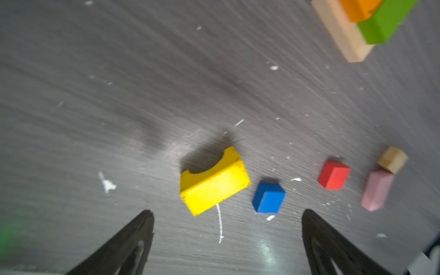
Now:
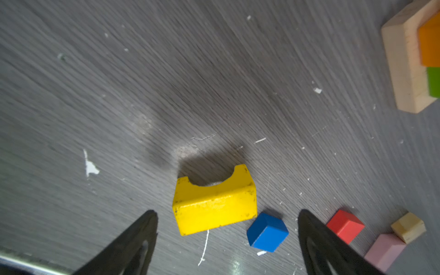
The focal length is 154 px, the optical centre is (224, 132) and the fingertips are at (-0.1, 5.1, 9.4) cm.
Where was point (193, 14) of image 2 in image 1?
[154, 39]
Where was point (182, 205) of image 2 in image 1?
[187, 191]
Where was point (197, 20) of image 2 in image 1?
[159, 44]
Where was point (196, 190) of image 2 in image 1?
[196, 176]
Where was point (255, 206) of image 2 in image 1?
[246, 175]
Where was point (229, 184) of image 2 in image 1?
[221, 164]
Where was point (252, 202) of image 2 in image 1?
[243, 173]
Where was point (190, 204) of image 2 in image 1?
[193, 189]
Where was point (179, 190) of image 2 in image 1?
[182, 181]
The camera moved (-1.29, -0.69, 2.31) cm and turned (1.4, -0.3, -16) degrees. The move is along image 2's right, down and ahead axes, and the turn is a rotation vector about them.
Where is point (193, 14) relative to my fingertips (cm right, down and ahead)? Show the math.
In image 1: (154, 39)
Lens distortion: small
Without the rotation = (154, 39) rotated by (-1.4, 0.3, 16) degrees = (183, 29)
Disparity in y = 29 - 14 = 15 px
Pixels from centre = 29 - 132 = -103 px
Depth = (focal length · move down - pixels from centre · move ahead) / disparity = (154 · (-0.69) - (-103) · 2.31) / 15 = (-106.26 - (-237.93)) / 15 = 131.67 / 15 = 8.8 cm
Right of the camera ≈ -1.8 cm
Down from the camera ≈ -6.3 cm
Offset = (right, down, depth) - fingertips = (-1.8, -6.3, 8.8) - (-0.1, 5.1, 9.4) = (-1.7, -11.4, -0.6) cm
Would closing now pinch that exact spot? no
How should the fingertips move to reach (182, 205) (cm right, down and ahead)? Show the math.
In image 1: (187, 191)
Lens distortion: small
Without the rotation = (187, 191) rotated by (-1.4, 0.3, 16) degrees = (172, 183)
Disparity in y = 183 - 205 = -22 px
Pixels from centre = 183 - 132 = 51 px
Depth = (focal length · move down - pixels from centre · move ahead) / disparity = (154 · (-0.69) - 51 · 2.31) / (-22) = (-106.26 - 117.81) / (-22) = -224.07 / (-22) = 10.2 cm
Right of the camera ≈ -2.8 cm
Down from the camera ≈ 4.5 cm
Offset = (right, down, depth) - fingertips = (-2.8, 4.5, 10.2) - (-0.1, 5.1, 9.4) = (-2.7, -0.6, 0.8) cm
Would closing now pinch that exact spot? maybe
